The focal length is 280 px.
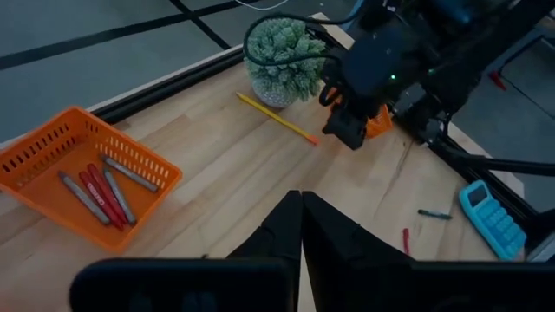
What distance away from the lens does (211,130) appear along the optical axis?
0.455 m

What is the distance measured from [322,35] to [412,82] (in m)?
0.440

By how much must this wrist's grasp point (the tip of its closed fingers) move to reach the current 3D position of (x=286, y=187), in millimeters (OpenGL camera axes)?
(2, -28, -346)

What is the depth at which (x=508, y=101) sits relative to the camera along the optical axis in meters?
3.521

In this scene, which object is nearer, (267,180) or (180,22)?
(267,180)

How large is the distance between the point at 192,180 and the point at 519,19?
1.907ft

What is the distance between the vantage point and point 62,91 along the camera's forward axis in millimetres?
1261

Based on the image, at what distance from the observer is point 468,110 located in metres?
2.932

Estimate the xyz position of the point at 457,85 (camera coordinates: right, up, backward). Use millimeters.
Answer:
(364, 150, -569)

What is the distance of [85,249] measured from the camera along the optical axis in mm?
305

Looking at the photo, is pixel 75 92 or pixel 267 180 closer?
pixel 267 180

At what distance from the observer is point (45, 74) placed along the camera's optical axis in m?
1.271

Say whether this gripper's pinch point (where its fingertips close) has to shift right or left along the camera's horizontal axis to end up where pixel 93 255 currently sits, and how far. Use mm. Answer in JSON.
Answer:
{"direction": "left", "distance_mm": 214}

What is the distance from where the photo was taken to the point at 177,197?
0.376 metres

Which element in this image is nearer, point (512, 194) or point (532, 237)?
point (532, 237)

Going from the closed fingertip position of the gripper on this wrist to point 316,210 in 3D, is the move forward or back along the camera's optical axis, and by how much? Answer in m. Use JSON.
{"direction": "back", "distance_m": 0.023}

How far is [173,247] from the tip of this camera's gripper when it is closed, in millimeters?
285

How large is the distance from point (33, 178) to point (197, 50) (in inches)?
64.59

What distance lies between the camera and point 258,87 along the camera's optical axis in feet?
1.559

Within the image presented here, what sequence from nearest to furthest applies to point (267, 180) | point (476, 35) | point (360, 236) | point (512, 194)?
point (360, 236), point (476, 35), point (267, 180), point (512, 194)

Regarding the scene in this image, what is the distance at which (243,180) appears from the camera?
431 millimetres

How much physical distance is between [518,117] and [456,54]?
13.369ft

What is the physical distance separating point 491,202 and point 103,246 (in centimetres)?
73.7

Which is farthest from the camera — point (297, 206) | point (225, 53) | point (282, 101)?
point (225, 53)

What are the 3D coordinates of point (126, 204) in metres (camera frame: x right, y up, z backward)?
(-0.185, -0.056, -0.336)

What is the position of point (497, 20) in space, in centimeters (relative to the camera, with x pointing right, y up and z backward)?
(23.9, 15.2, -30.4)

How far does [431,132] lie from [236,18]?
192.7 centimetres
